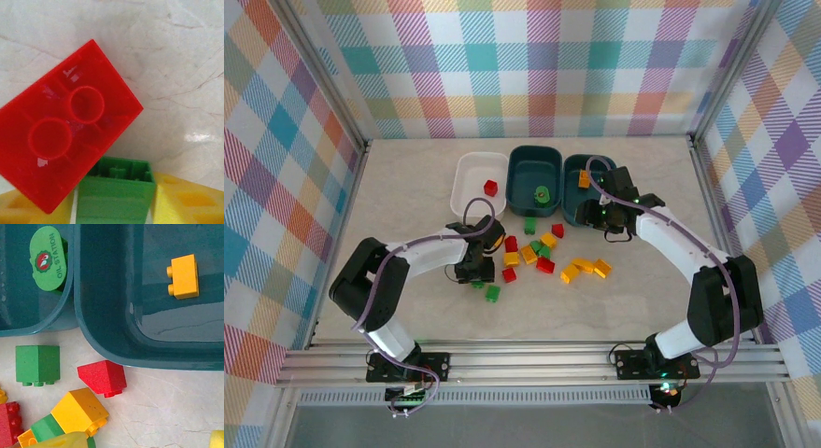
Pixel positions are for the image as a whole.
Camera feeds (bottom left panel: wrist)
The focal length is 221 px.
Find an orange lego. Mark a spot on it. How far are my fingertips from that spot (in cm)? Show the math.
Where the fingertips would meet: pixel (147, 442), depth ~ 9.3 cm
Orange lego: pixel (184, 275), depth ~ 18.2 cm
Forward = object depth - fingertip depth = 18.2 - 9.3 = 8.9 cm
Right of the fingertips ~ 3.2 cm
Down from the fingertips ~ -10.4 cm
Total distance = sqrt(forward**2 + right**2 + down**2) = sqrt(8.9**2 + 3.2**2 + (-10.4)**2) = 14.1 cm
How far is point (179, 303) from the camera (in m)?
0.198
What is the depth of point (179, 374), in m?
0.202
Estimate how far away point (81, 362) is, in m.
0.240
